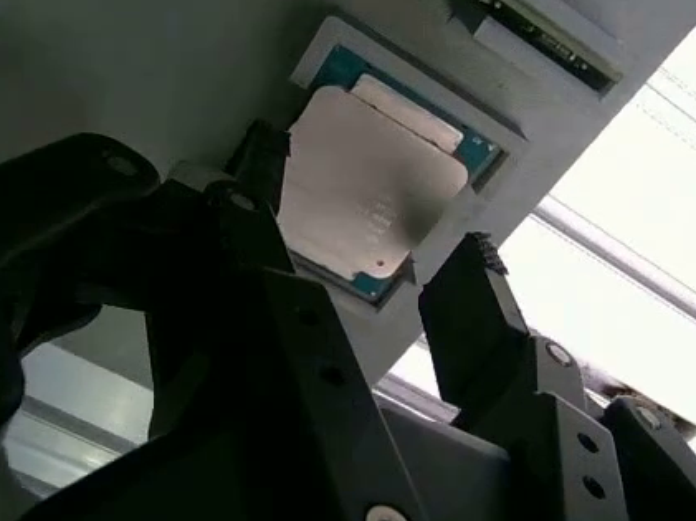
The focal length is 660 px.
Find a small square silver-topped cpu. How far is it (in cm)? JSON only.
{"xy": [367, 191], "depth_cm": 15.7}
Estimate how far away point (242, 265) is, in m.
0.096
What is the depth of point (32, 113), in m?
0.165
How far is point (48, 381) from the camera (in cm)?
21.8
